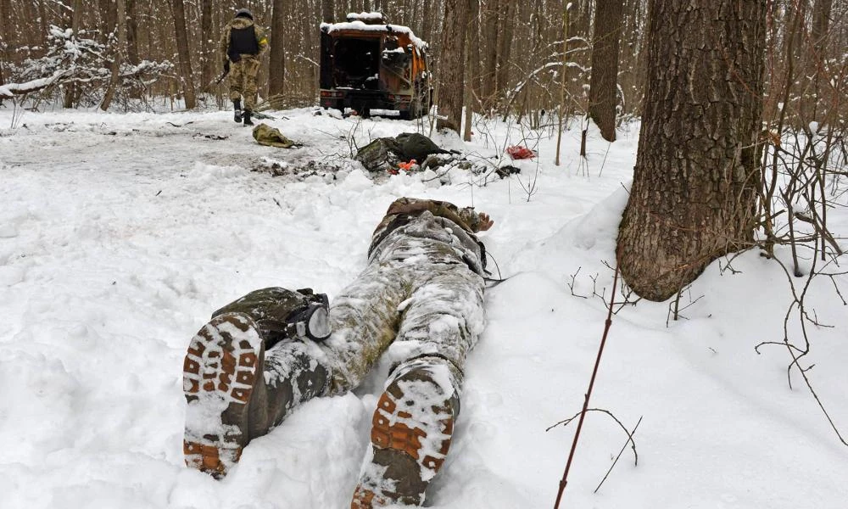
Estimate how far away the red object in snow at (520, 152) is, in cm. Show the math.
Endpoints: (507, 153), (535, 152)
Physical span ≈ 32.6 cm
Apparent span = √((535 − 507)² + (153 − 152)²) = 28 px
Focal length ≈ 510 px
Distance = focal length × physical span ÷ apparent span = 510 × 32.6 ÷ 28 = 593.8 cm
